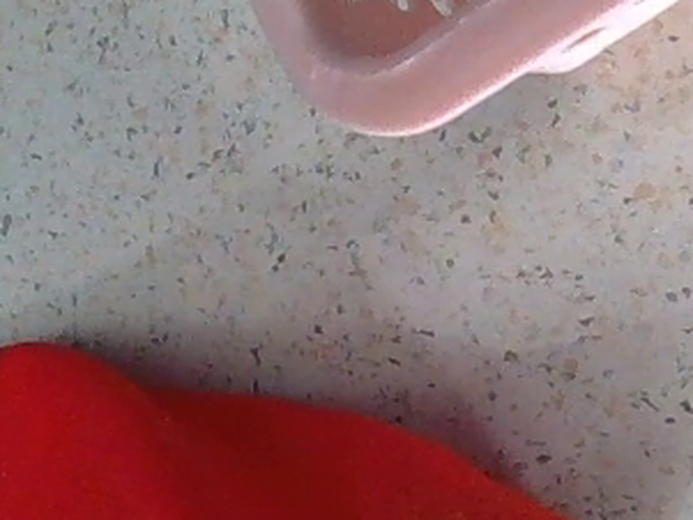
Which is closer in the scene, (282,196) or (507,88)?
(507,88)

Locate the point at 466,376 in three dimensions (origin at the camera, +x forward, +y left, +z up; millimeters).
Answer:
(208, -28, -27)

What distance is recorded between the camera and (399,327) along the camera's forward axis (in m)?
0.216

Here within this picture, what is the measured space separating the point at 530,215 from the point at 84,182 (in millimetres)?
134

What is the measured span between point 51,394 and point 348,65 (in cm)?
18.3

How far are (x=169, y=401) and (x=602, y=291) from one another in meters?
0.125

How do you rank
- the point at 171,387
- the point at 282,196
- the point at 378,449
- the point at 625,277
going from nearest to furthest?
the point at 625,277
the point at 378,449
the point at 282,196
the point at 171,387

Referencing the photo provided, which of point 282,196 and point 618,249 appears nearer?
point 618,249

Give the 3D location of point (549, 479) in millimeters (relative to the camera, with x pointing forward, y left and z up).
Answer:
(199, -46, -50)

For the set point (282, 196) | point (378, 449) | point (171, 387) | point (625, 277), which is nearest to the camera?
point (625, 277)

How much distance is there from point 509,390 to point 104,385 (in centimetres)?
12.0

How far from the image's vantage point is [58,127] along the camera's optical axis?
0.268 metres

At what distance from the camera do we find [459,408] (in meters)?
0.210

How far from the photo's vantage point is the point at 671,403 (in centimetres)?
18.3

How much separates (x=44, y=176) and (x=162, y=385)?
0.071 m

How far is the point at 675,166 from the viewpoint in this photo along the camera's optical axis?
0.586ft

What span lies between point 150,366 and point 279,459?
0.058 meters

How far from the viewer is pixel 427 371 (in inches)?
8.39

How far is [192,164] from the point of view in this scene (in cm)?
24.3

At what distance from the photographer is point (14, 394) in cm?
27.7

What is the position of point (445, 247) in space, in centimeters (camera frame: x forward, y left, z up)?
(20.7, -2.3, 0.2)

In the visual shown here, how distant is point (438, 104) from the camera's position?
0.114m

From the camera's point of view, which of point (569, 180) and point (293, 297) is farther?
point (293, 297)
